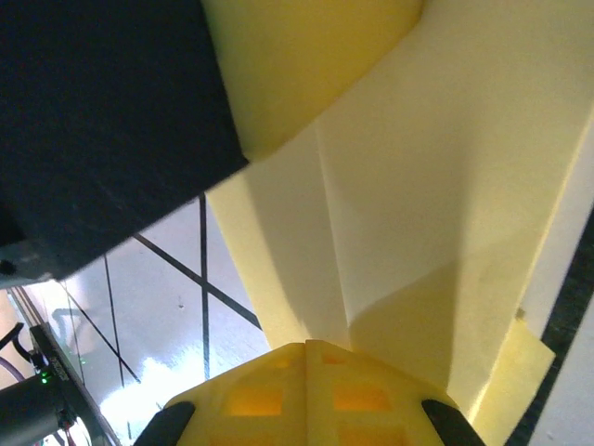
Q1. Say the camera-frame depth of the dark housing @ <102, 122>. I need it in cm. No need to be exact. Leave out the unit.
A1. 4

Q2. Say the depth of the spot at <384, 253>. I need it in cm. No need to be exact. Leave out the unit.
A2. 7

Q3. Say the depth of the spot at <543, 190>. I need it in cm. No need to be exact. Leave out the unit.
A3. 5

